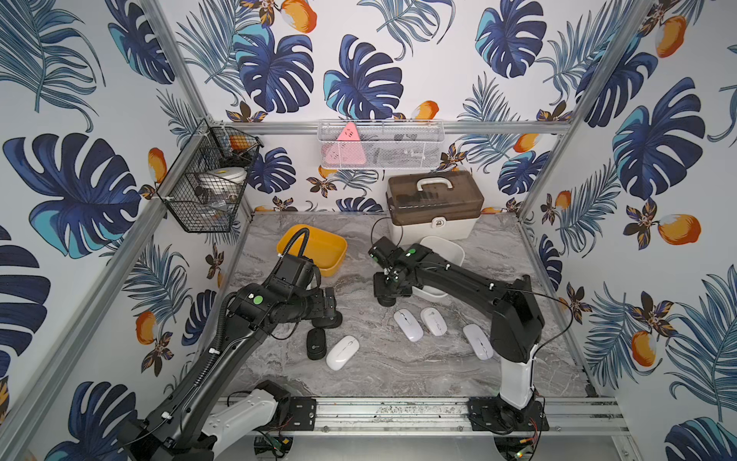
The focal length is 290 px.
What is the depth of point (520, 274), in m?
1.044
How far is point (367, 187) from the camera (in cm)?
117.4
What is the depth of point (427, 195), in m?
0.981
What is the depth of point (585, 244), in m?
0.901
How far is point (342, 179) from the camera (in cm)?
114.3
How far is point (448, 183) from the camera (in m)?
1.031
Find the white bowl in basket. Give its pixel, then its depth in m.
(222, 178), 0.808 m
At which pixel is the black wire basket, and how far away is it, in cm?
(205, 184), 81.8 cm
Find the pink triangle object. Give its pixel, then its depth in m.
(347, 150), 0.887 m
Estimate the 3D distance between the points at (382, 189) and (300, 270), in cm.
68.0
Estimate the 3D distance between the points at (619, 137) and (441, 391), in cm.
85.2
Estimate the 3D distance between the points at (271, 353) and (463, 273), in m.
0.633
